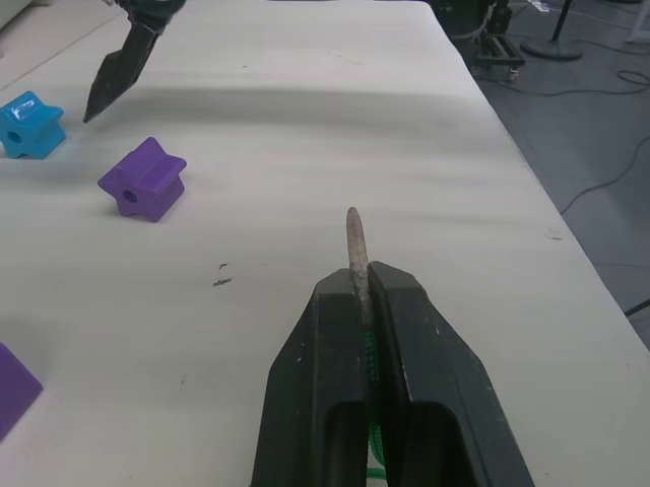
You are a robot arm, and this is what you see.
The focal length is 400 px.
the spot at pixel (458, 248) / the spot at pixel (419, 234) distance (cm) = 1.9
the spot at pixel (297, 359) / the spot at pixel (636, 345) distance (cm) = 14.5
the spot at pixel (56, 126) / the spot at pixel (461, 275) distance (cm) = 26.1
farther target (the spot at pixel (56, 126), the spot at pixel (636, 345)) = spot at pixel (56, 126)
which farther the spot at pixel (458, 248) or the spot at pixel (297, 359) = spot at pixel (458, 248)
